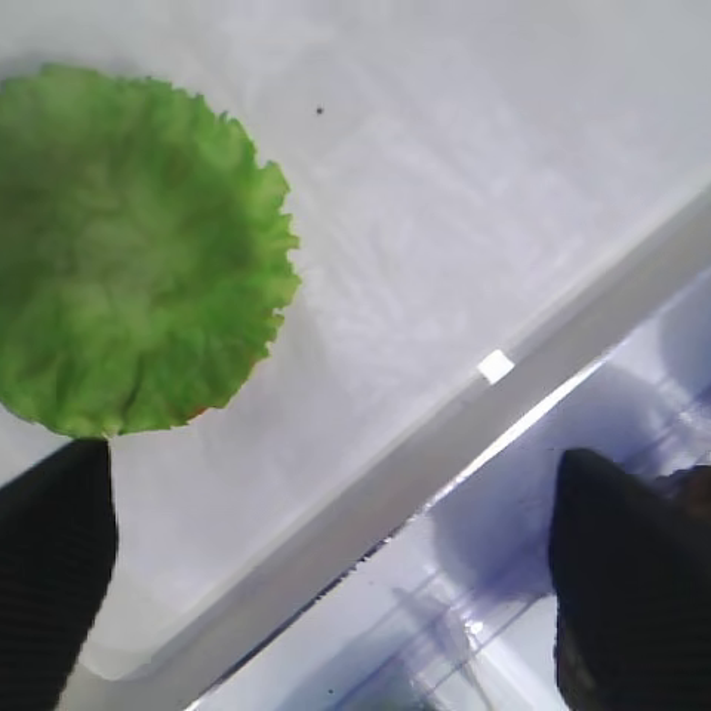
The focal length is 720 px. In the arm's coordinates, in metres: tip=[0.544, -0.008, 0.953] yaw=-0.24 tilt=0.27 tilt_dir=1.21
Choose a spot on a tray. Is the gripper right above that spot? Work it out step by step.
Tray: pixel (563, 334)
Spot straight below the gripper: (327, 360)
Error right in the picture: about 0.087 m
Error up in the picture: about 0.009 m
Picture right, in the arm's axes = (cos(yaw), sin(yaw)) = (cos(-0.24), sin(-0.24)) = (0.971, -0.238)
Picture up, in the arm's axes = (-sin(yaw), cos(yaw)) = (0.238, 0.971)
Move = error right * picture right + error up * picture up = 0.087 * (0.971, -0.238) + 0.009 * (0.238, 0.971) = (0.087, -0.012) m
Goal = tip + move = (0.544, -0.008) + (0.087, -0.012) = (0.631, -0.020) m
Distance to move = sqrt(0.087^2 + (-0.012)^2) = 0.088 m
Lined up (within 0.02 m)? 0.088 >= 0.02, so no
